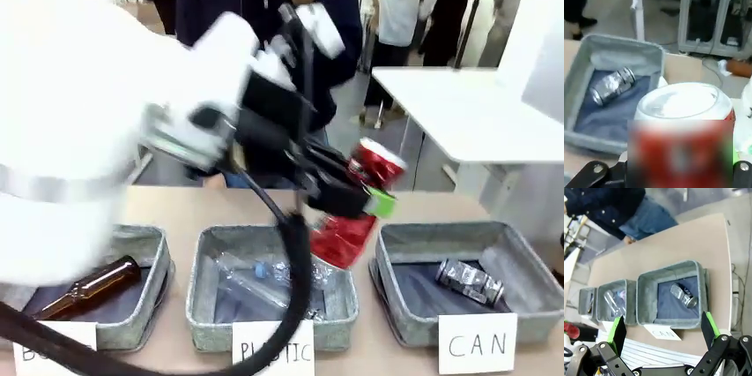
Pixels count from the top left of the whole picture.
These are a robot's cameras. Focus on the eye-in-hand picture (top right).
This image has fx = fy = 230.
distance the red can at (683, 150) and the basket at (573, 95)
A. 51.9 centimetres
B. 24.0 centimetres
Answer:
A
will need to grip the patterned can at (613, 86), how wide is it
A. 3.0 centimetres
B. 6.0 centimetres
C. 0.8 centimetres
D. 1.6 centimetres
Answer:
B
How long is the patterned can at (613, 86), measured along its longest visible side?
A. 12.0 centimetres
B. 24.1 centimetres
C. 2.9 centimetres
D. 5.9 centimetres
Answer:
A
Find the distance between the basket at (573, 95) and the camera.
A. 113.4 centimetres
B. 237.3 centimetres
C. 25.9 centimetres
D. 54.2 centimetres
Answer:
D
